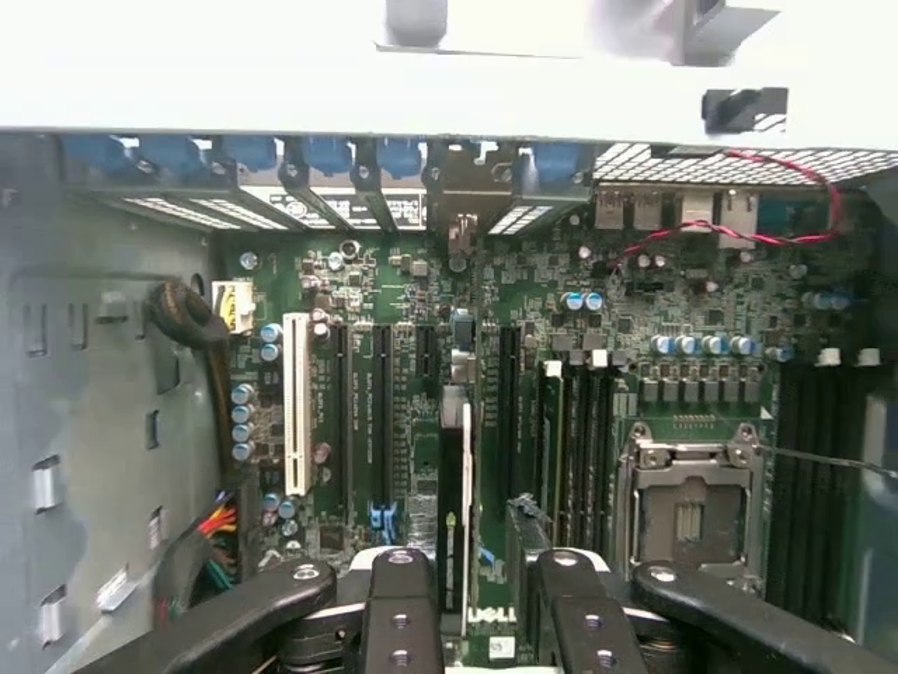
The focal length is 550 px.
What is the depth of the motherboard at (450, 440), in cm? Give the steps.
Actual size: about 27.3 cm
Edges: (243, 462), (782, 407)
Size in the image = sqrt((782 - 243)^2 + (462 - 407)^2) = 542 px
Depth = focal length * actual size / size in the image = 550 * 27.3 / 542 = 27.7 cm
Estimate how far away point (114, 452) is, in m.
0.184
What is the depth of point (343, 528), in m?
0.276
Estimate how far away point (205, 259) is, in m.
0.255
